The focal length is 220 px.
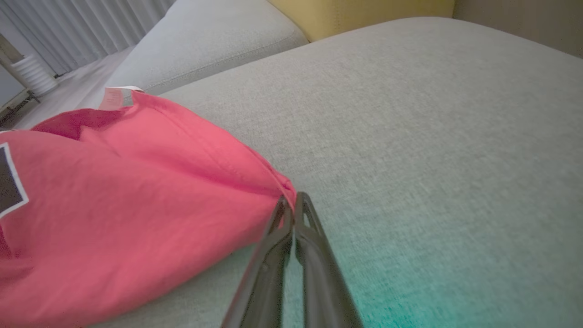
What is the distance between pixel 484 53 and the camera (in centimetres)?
21.0

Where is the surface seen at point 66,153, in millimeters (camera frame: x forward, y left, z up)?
(143, 150, 19)

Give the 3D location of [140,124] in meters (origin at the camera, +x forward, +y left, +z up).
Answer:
(0.214, 0.146, 0.056)

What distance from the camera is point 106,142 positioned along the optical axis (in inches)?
8.00

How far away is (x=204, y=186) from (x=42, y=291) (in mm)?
101

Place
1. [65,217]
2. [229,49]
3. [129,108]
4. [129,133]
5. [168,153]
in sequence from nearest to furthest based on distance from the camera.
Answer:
[65,217]
[168,153]
[129,133]
[129,108]
[229,49]

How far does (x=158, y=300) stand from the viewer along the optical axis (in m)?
0.115

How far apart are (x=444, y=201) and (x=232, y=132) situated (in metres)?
0.160

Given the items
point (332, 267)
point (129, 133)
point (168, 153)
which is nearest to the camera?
point (332, 267)

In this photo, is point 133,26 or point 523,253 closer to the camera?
point 523,253

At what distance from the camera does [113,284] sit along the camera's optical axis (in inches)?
4.39

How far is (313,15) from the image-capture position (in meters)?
0.498

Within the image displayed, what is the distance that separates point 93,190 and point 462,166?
0.222 meters

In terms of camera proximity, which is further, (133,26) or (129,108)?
(133,26)

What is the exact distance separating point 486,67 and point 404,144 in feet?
0.428

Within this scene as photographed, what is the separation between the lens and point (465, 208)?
0.114 meters

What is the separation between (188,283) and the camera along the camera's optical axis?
0.117m

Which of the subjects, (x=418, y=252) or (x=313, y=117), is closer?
(x=418, y=252)

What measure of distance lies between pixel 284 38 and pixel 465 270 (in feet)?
1.839

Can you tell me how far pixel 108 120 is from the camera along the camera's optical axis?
23.8 centimetres

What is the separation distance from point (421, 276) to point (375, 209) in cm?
3.8

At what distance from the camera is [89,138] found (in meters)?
0.207

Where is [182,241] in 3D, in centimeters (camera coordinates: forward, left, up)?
(11.6, 5.7, -3.1)
